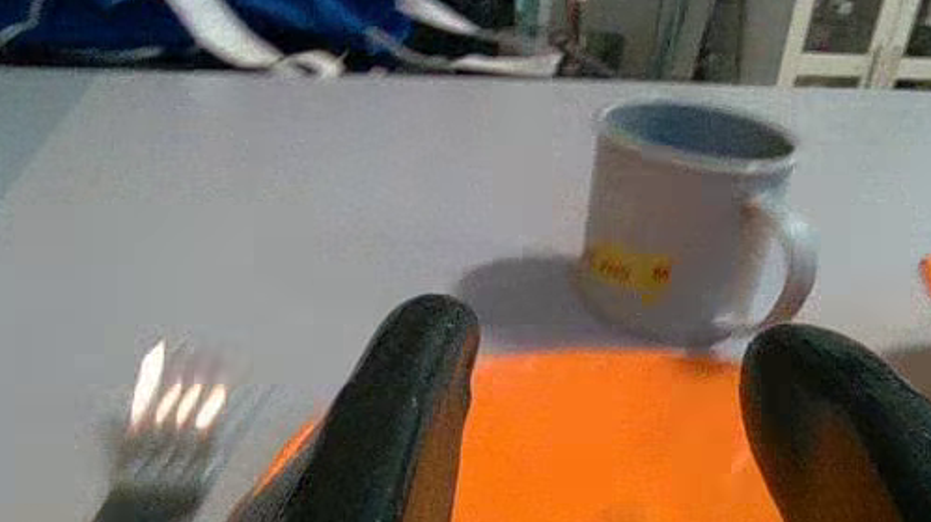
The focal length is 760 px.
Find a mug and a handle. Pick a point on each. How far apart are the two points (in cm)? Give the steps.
Mug: pixel (691, 178), depth ~ 27.5 cm
Handle: pixel (765, 211), depth ~ 27.2 cm
Difference across the image ~ 2.9 cm
Depth difference = 27.5 - 27.2 = 0.3 cm
Straight-line distance = sqrt(difference across the image**2 + depth difference**2) = sqrt(2.9**2 + 0.3**2) = 2.9 cm
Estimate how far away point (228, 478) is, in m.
0.216
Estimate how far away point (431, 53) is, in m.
0.744
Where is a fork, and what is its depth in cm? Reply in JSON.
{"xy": [165, 461], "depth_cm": 20.9}
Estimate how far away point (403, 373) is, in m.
0.080
